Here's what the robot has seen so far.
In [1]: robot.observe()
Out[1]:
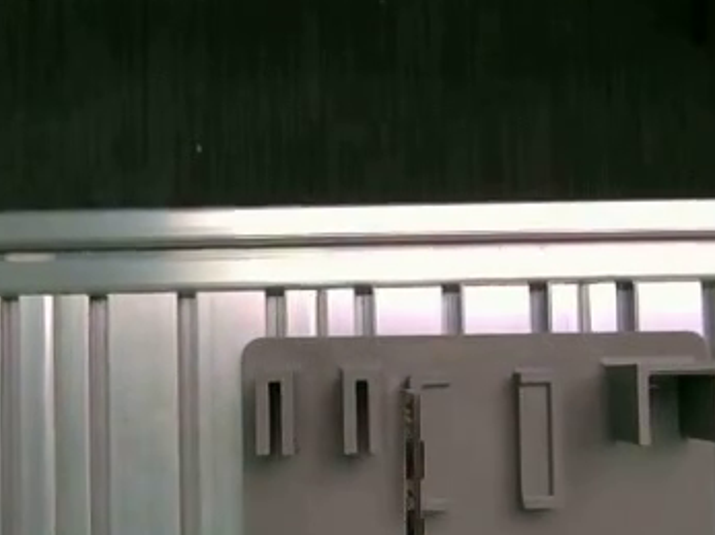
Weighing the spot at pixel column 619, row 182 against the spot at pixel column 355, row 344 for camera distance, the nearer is the spot at pixel column 355, row 344.
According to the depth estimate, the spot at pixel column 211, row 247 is 37 centimeters from the camera.
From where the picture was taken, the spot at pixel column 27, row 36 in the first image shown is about 121 centimeters away.
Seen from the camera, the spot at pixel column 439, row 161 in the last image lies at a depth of 119 centimeters.
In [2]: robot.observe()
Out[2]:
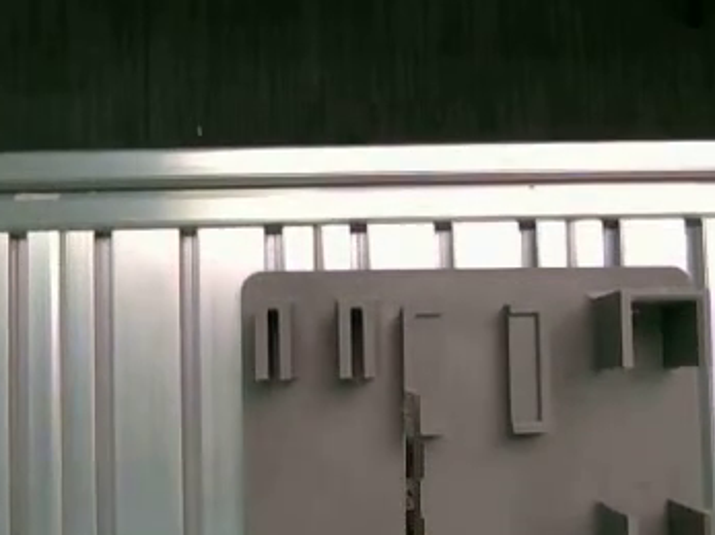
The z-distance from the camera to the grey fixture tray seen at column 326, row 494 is 36 centimeters.
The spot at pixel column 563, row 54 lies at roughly 123 centimeters from the camera.
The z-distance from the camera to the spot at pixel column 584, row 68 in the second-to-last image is 122 centimeters.
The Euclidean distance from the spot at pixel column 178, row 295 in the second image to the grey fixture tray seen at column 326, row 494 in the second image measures 11 centimeters.
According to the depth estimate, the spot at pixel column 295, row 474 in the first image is 35 centimeters from the camera.
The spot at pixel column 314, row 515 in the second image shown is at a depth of 36 centimeters.
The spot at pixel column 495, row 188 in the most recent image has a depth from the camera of 39 centimeters.
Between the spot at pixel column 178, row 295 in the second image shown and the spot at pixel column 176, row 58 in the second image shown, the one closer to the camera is the spot at pixel column 178, row 295 in the second image shown.
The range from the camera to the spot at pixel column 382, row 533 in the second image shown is 36 centimeters.
